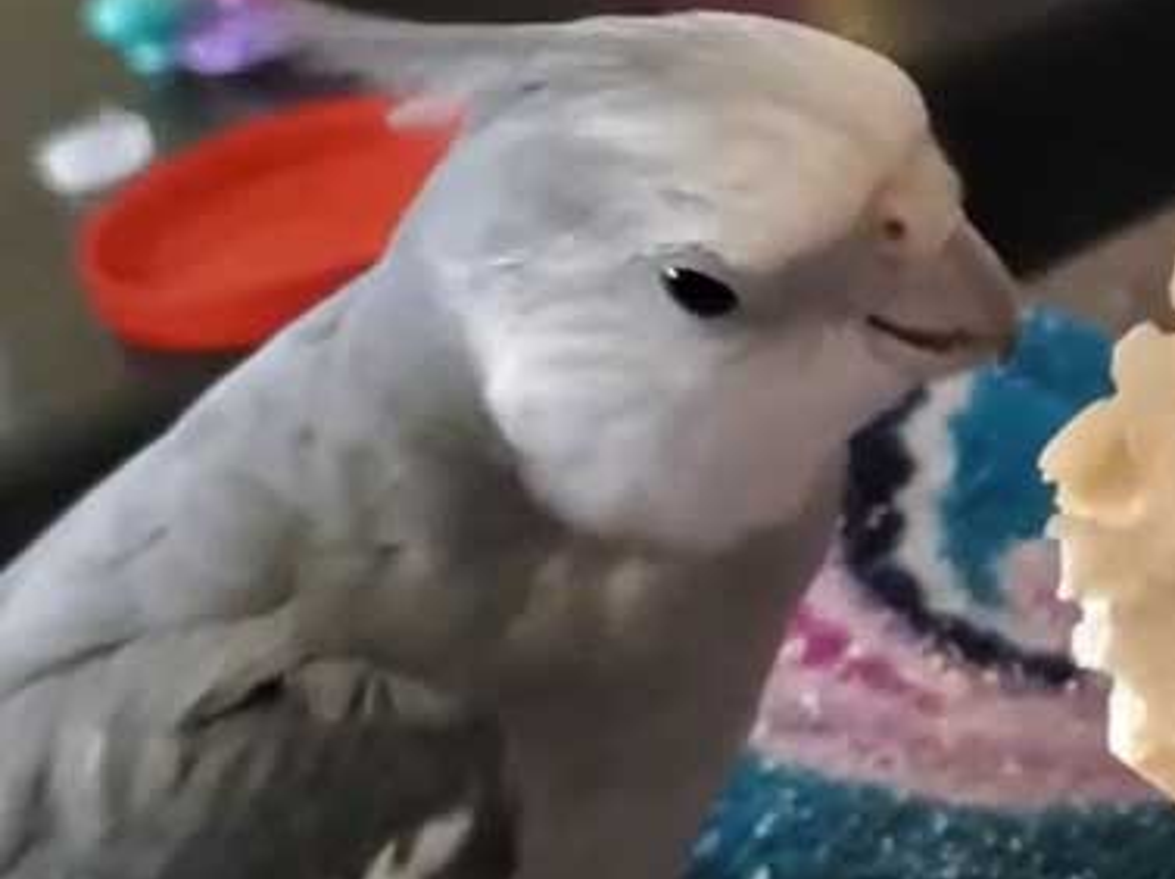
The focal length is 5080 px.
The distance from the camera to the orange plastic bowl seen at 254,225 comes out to 610 mm.
